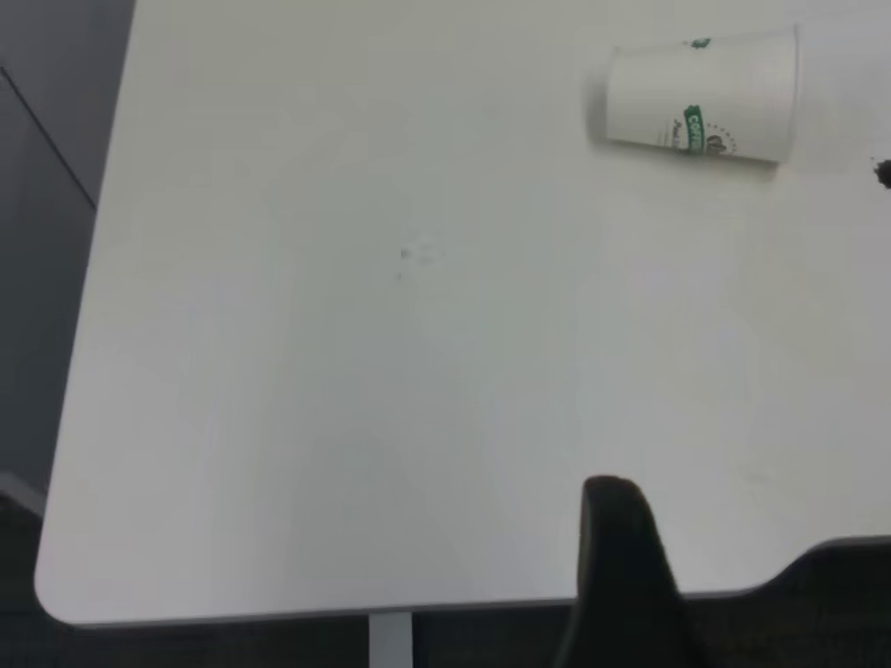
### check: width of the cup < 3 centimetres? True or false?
False.

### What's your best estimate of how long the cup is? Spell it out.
Twelve centimetres.

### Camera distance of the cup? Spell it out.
Fifty-six centimetres.

